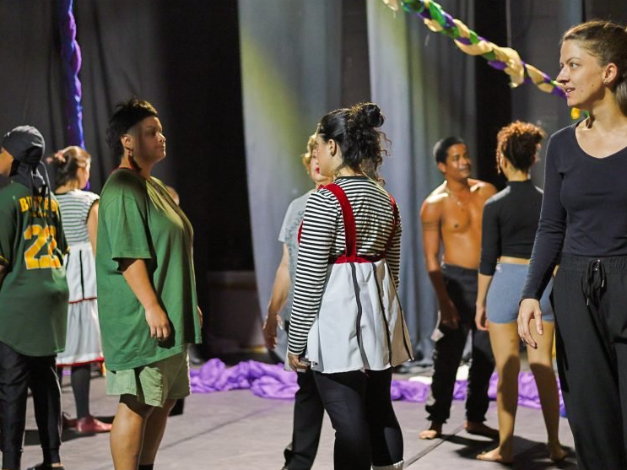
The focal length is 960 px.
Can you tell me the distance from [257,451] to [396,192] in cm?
302

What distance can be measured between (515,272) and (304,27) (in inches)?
149

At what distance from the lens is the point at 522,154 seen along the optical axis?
4107mm

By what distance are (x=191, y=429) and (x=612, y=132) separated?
3296mm

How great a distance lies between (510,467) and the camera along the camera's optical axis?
13.3 ft

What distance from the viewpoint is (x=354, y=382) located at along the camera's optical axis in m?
2.90

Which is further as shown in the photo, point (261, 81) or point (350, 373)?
point (261, 81)

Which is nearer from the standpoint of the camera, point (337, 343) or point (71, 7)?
point (337, 343)

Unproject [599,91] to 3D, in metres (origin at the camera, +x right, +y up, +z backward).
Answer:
(0.69, 0.35, -2.34)

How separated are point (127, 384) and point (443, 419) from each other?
205cm

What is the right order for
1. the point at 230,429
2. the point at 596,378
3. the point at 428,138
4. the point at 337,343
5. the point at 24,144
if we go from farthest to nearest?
the point at 428,138, the point at 230,429, the point at 24,144, the point at 337,343, the point at 596,378

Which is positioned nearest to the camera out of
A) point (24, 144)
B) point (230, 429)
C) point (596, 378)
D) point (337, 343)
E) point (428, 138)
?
point (596, 378)

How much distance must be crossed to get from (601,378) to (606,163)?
518 millimetres

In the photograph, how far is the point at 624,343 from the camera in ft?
7.51

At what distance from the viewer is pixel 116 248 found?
3.04 metres

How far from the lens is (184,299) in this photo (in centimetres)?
319

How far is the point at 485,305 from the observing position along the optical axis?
164 inches

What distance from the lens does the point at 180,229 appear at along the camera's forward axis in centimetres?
321

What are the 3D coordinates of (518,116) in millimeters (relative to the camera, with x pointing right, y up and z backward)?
(1514, 872, -7101)

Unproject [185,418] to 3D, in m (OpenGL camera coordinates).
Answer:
(-0.72, -1.03, -5.33)

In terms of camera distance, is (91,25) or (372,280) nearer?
(372,280)

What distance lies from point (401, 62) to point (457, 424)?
3.08 metres

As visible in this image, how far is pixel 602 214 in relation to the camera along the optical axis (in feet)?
7.56
